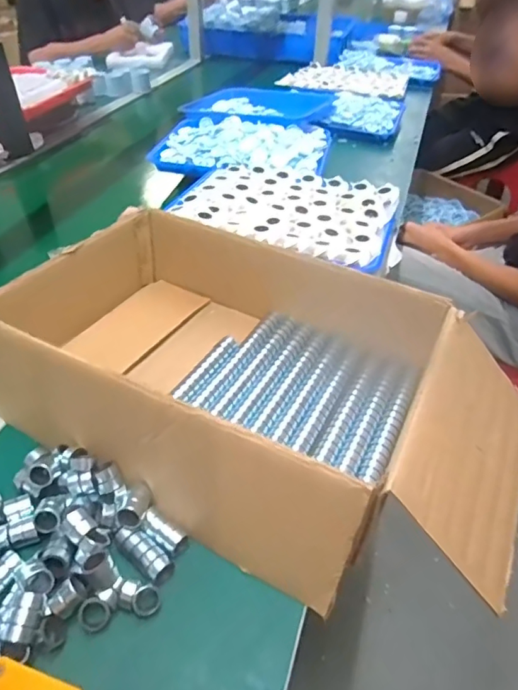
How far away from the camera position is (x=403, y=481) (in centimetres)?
36.4

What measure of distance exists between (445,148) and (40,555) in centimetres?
201.3

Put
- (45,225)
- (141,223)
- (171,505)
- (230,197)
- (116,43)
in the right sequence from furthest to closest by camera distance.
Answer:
(116,43), (45,225), (230,197), (141,223), (171,505)

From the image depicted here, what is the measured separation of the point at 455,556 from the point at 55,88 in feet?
4.414

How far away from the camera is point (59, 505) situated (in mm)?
441

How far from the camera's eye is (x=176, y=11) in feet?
6.484

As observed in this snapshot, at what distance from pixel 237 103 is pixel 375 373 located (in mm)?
1000

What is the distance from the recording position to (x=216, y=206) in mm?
764

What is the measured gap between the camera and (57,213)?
1220 millimetres

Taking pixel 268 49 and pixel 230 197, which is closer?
pixel 230 197

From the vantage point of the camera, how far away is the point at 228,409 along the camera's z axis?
52.5 centimetres

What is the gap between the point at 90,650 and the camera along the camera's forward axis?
379mm

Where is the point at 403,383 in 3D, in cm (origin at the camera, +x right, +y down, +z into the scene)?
(16.2, 4.3, 56.7)

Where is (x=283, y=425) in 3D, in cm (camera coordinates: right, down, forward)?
(2.5, 8.1, 50.8)

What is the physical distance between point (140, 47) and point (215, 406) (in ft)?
5.605

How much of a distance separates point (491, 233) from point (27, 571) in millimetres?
1141

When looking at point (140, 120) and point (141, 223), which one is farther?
point (140, 120)

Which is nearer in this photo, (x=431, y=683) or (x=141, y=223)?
(x=141, y=223)

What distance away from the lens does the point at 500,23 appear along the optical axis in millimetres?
860

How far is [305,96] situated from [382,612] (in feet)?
4.169

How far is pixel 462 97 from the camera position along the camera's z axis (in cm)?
193.5

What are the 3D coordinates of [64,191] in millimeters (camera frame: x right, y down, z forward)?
(-474, -375, 1231)

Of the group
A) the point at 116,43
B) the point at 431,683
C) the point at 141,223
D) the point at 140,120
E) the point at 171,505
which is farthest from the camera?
the point at 116,43
